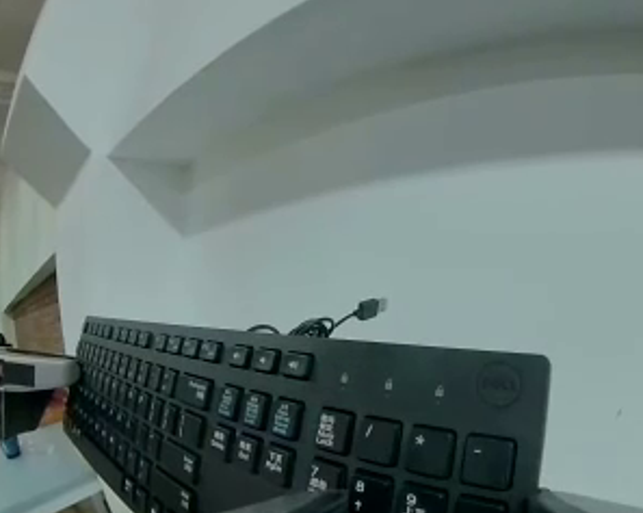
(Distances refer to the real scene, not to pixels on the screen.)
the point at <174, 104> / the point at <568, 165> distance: 55.7 cm.
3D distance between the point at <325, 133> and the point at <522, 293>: 33.3 cm.
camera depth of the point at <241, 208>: 53.7 cm.
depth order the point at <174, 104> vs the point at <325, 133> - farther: The point at <174, 104>.
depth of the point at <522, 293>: 25.6 cm.
